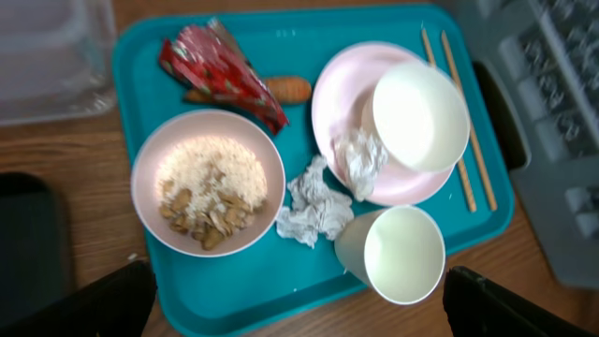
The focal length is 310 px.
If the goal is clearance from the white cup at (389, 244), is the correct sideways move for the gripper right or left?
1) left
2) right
1
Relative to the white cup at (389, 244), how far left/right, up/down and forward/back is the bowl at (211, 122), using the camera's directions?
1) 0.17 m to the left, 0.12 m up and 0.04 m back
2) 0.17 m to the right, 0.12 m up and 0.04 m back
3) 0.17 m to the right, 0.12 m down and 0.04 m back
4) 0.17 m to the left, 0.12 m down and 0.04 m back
1
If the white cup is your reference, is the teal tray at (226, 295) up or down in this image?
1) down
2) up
1
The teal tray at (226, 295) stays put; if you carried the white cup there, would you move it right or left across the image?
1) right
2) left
2
